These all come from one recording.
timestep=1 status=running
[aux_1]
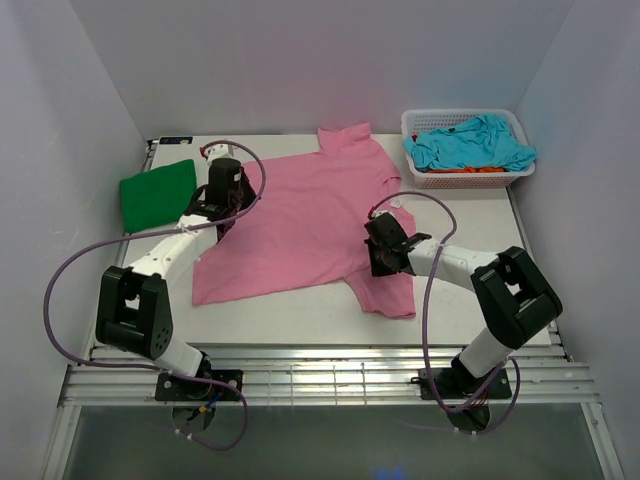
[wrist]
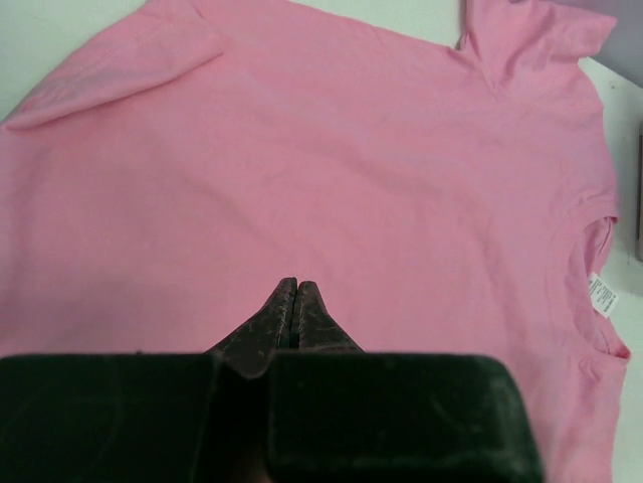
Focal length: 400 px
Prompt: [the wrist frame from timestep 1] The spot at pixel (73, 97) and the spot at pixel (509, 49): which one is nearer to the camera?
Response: spot at pixel (73, 97)

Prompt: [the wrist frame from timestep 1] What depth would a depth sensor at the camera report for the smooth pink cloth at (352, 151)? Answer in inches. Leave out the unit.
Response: 13.3

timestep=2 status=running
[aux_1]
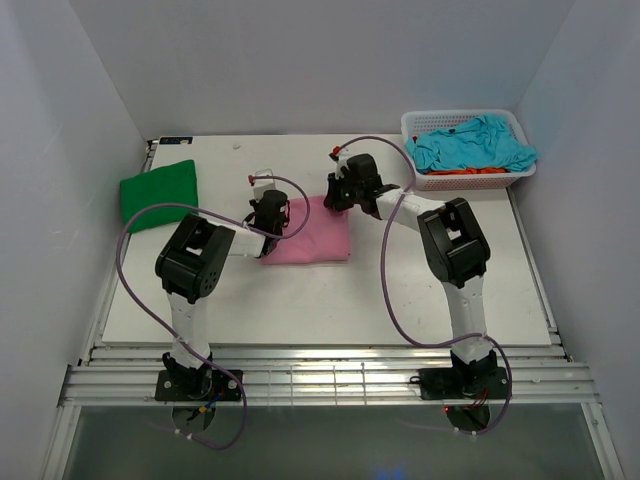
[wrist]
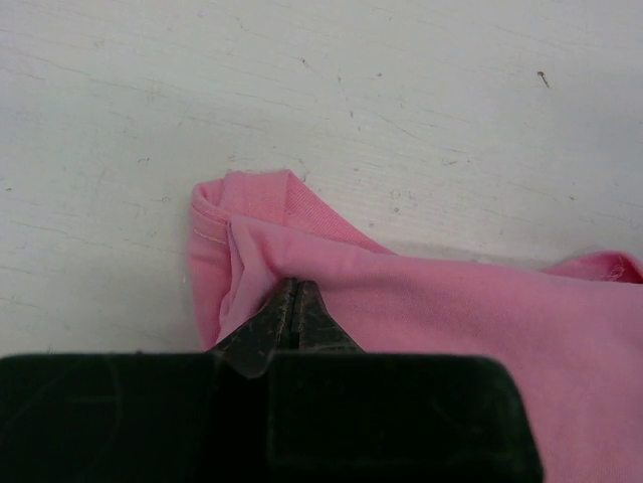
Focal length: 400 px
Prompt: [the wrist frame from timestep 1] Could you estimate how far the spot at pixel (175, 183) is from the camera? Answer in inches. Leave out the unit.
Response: 11.2

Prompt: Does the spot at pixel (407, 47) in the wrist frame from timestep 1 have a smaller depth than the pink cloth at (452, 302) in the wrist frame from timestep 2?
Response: Nope.

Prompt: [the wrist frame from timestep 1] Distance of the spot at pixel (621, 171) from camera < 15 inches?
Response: Nope.

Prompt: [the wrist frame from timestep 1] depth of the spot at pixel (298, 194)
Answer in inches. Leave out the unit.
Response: 12.5

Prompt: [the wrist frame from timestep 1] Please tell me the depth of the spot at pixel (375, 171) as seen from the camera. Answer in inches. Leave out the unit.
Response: 13.6

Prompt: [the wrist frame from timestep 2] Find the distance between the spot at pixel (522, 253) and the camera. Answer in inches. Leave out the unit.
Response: 7.1

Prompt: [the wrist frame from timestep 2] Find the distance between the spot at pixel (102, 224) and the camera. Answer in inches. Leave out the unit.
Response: 6.2

